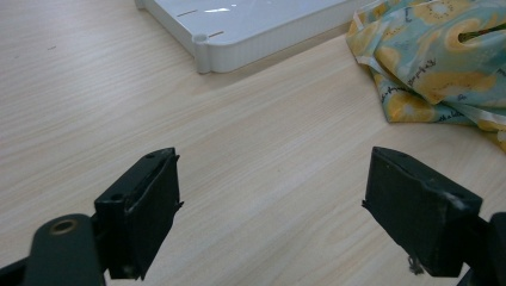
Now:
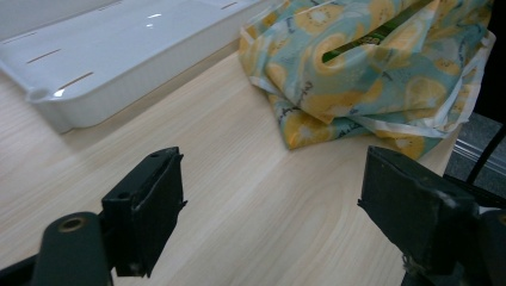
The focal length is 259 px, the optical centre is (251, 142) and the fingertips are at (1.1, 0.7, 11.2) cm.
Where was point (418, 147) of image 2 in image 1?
out of view
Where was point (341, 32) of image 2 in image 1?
[478, 18]
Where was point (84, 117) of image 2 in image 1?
[222, 63]
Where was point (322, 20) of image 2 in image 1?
[444, 13]
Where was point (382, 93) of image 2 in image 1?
[495, 86]
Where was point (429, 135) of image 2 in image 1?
out of view
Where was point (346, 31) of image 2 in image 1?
[482, 18]
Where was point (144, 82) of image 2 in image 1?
[270, 45]
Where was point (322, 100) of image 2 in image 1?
[440, 78]
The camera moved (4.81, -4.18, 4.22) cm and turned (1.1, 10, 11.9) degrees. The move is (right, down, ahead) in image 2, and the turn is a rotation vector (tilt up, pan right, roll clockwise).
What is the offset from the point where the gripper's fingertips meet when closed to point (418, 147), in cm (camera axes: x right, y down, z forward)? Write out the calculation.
Match in image 1: out of view, so can't triangulate
Estimated depth ≈ 21.3 cm
Right of the camera = (x - centre x) * depth / focal length = (418 - 251) * 21.3 / 259 = 13.7 cm
Down from the camera = (y - centre y) * depth / focal length = (147 - 142) * 21.3 / 259 = 0.4 cm
From the fingertips = (right, down, depth) - fingertips = (13.7, 0.4, 21.3) - (1.1, 0.7, 11.2) = (12.6, -0.3, 10.1) cm
If I closed now, would that point be between the fingertips? no
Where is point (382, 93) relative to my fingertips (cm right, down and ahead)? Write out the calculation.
Match in image 1: (495, 86)
Lens distortion: small
Corrected for the turn = (495, 86) rotated by (-1.1, -10, -11.9) degrees = (407, 59)
Disparity in y = 59 - 93 = -34 px
Pixels from centre = 59 - 142 = -83 px
Depth = (focal length * move down - pixels from centre * move ahead) / disparity = (259 * (-4.18) - (-83) * 4.22) / (-34) = (-1082.62 - (-350.26)) / (-34) = -732.36 / (-34) = 21.5 cm
Right of the camera = (x - centre x) * depth / focal length = (382 - 251) * 21.5 / 259 = 10.9 cm
Down from the camera = (y - centre y) * depth / focal length = (93 - 142) * 21.5 / 259 = -4.1 cm
From the fingertips = (right, down, depth) - fingertips = (10.9, -4.1, 21.5) - (1.1, 0.7, 11.2) = (9.8, -4.8, 10.3) cm
If I closed now, would that point be between the fingertips? no
